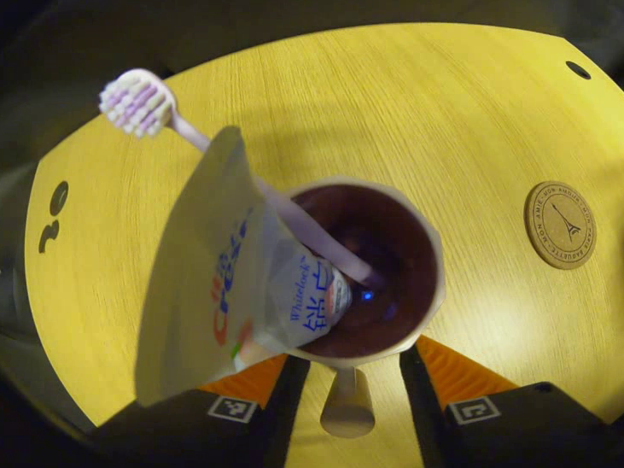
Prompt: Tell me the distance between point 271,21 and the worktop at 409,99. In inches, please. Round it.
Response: Roughly 8 in.

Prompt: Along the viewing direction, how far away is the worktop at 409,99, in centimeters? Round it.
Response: 22 cm, roughly.

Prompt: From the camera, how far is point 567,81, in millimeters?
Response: 211 mm from the camera.

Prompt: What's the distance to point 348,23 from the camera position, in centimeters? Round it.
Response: Approximately 25 cm.

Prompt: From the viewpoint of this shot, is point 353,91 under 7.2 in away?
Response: No.

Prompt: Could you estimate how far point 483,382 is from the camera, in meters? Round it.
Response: Point 483,382 sits about 0.07 m away.

